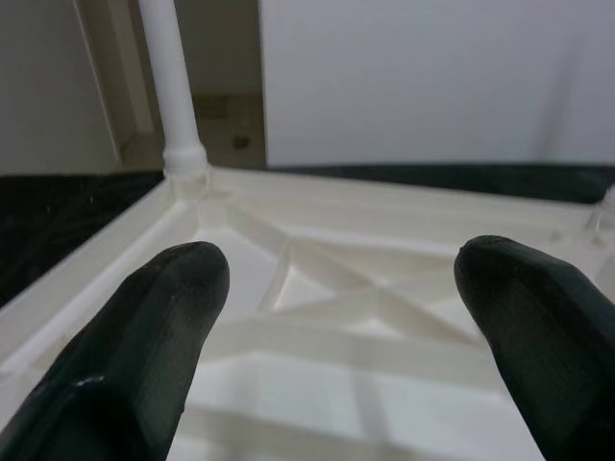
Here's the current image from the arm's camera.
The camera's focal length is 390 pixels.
**How far apart, point to point, are the point at <165, 90> and the point at <151, 354> in mm?**
356

**How far apart, point to point, are the point at <438, 44> and the point at <387, 406> in mm?**
418

**How far apart, point to point, are the point at <127, 299> and the point at <97, 286> in mm?**
244

**Could you check which is nearer to the camera, the point at <151, 354> or the point at <97, 286>?**
point at <151, 354>

**Estimate the camera's range to the point at <387, 406>. Report lengths in mm.**
228

**Which object lies further away from the lens, the point at <438, 44> or the point at <165, 90>?**
point at <438, 44>

